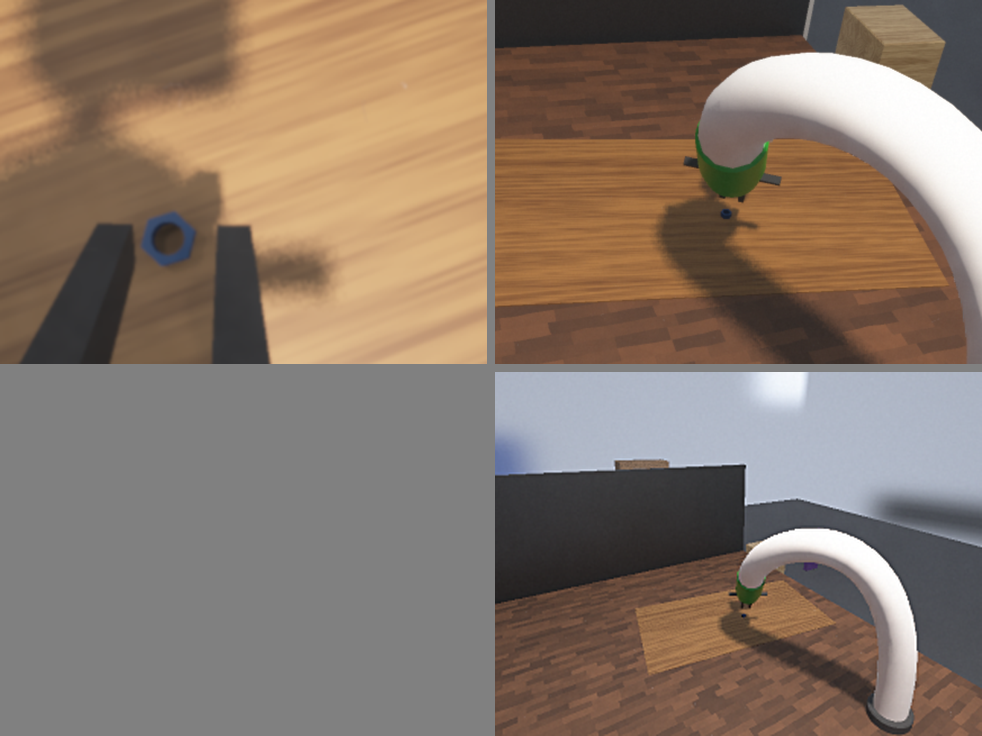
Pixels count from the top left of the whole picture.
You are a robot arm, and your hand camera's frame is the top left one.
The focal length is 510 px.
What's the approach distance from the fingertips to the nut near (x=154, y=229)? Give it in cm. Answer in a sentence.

Counting only the direction the gripper points, the nut near (x=154, y=229) is ahead of the jaw tips by 2.8 centimeters.

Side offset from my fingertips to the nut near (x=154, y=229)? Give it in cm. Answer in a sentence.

To be in line with the nut near (x=154, y=229), the fingertips should slide 0.9 centimeters to the left.

